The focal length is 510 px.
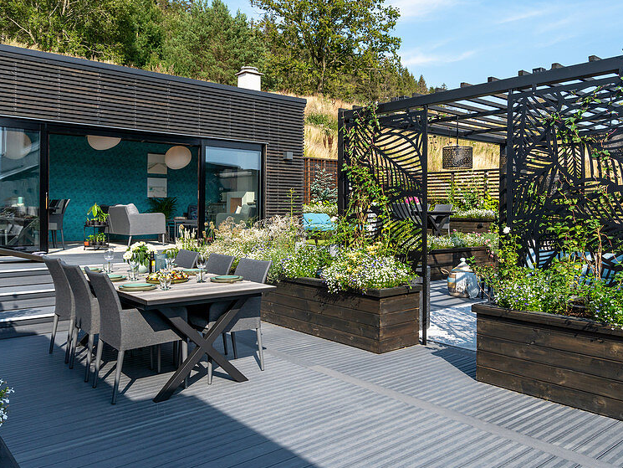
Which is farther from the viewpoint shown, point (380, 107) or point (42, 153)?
point (42, 153)

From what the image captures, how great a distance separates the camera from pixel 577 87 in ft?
12.5

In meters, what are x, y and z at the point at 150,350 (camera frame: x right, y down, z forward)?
(-1.43, 1.04, 4.83)

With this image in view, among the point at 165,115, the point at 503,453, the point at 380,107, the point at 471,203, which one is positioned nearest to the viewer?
the point at 503,453

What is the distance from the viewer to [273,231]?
811 centimetres

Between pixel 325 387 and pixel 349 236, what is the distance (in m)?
2.13

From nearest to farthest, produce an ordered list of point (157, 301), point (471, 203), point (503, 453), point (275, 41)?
point (503, 453), point (157, 301), point (471, 203), point (275, 41)

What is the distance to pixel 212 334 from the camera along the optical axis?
162 inches

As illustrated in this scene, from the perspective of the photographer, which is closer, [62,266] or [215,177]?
[62,266]

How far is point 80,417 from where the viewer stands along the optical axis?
360 centimetres

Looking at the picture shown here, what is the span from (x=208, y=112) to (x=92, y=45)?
17.1 meters

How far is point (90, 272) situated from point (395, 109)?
328 centimetres

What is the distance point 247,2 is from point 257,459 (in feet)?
80.0

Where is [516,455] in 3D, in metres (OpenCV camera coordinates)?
(1.14, 1.23, 2.83)

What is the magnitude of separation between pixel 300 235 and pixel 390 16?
19.6m

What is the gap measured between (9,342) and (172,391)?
278 cm

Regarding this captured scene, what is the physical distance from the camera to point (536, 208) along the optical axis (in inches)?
163

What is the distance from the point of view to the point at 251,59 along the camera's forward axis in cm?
2391

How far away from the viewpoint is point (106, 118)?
28.5 feet

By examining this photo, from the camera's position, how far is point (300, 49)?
23.7m

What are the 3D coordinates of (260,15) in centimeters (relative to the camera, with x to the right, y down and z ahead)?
(-239, -1037, 2421)

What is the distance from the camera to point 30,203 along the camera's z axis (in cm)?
797

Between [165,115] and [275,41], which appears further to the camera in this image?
[275,41]
